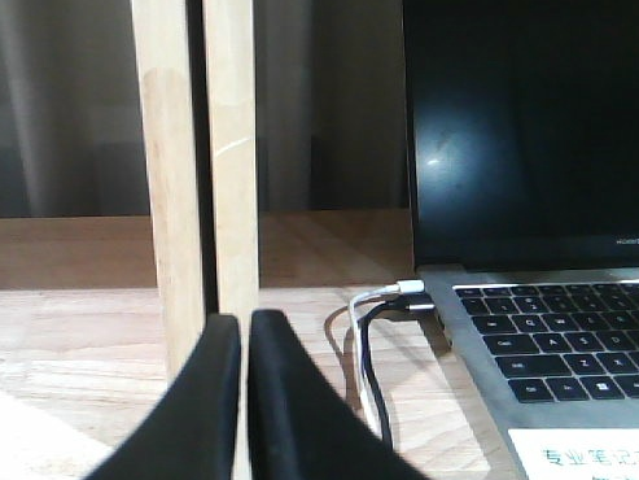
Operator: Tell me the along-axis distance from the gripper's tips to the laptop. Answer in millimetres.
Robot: 365 mm.
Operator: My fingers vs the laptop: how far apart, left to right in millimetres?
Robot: 221 mm right.
